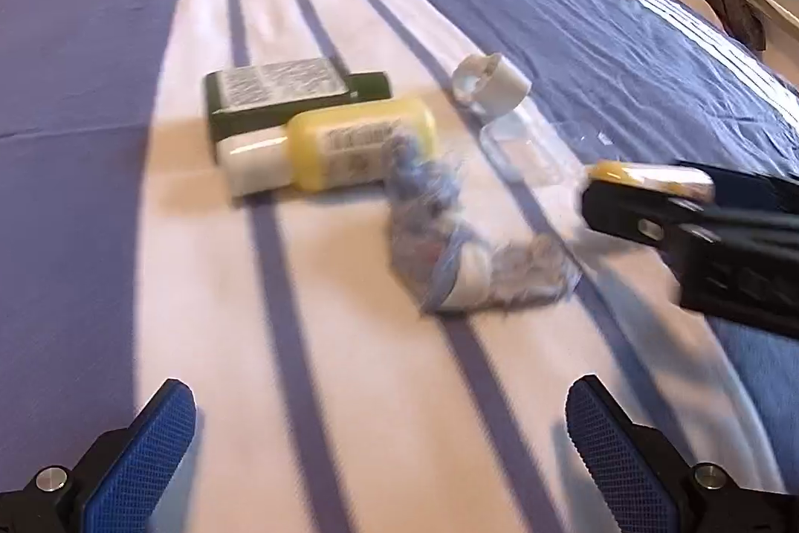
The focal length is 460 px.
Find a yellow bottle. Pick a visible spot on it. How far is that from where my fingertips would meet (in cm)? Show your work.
Where the fingertips would meet: pixel (385, 373), depth ≈ 13.1 cm
Yellow bottle: pixel (322, 149), depth ≈ 15.6 cm
Ahead = object depth − fingertip depth = 15.6 − 13.1 = 2.5 cm
Right of the fingertips ≈ -2.2 cm
Down from the fingertips ≈ -7.1 cm
Distance = √(ahead² + right² + down²) = √(2.5² + (-2.2)² + (-7.1)²) = 7.8 cm
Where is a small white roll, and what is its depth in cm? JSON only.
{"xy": [492, 82], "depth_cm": 19.5}
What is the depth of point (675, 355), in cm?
13.7
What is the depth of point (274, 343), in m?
0.130
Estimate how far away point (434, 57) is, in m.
0.256
